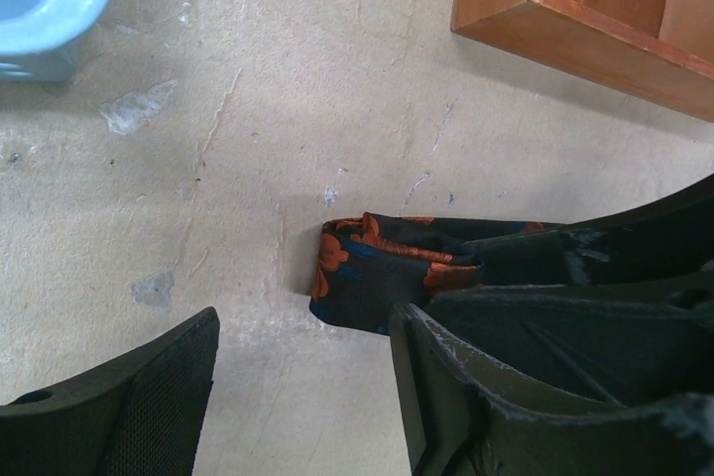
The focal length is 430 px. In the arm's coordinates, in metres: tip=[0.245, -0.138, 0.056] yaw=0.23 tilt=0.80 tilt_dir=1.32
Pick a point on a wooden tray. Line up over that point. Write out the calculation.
Wooden tray: pixel (658, 49)
Going straight down, the gripper lands at: (269, 283)
Gap right in the image ≈ 0.179 m
Gap up in the image ≈ 0.110 m
Image right, in the arm's axes = (cos(yaw), sin(yaw)) = (cos(0.23), sin(0.23)) = (0.974, 0.228)
Image up, in the arm's axes = (-sin(yaw), cos(yaw)) = (-0.228, 0.974)
Move = gap right × image right + gap up × image up = 0.179 × (0.974, 0.228) + 0.110 × (-0.228, 0.974) = (0.149, 0.148) m
Target = tip + move = (0.245, -0.138) + (0.149, 0.148) = (0.394, 0.010) m
Distance to move = √(0.149² + 0.148²) = 0.210 m
Lined up before moving (within 0.02 m)? 0.210 ≥ 0.02, so no
